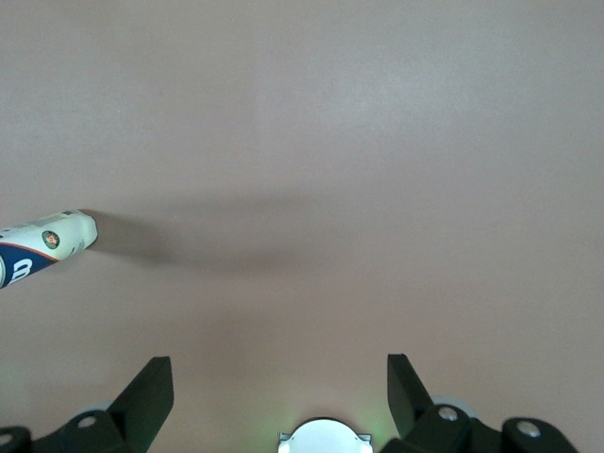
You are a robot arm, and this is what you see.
Query: Under 78 centimetres from the camera, the spot at (506,18)?
Result: Yes.
Query: Which of the spot at (351,431) or the spot at (272,33) is the shorter distance from the camera?
Result: The spot at (272,33).
Query: Depth reading at the spot at (371,209)? Round it. Write numbers in words.
Result: Sixty-one centimetres.
Query: the camera and the spot at (309,398) less than 91 centimetres apart?
Result: Yes.
Query: What distance is the spot at (195,204) from the camera at? Round it. Write numbers in words.
Result: Sixty-three centimetres.
Query: Find the depth of the spot at (585,414). Round it. Write numbers in words.
Result: Sixty-eight centimetres.
Query: So how far is the spot at (585,414) from the spot at (309,398)? Round it. Write numbers in words.
Result: Fifty-two centimetres.
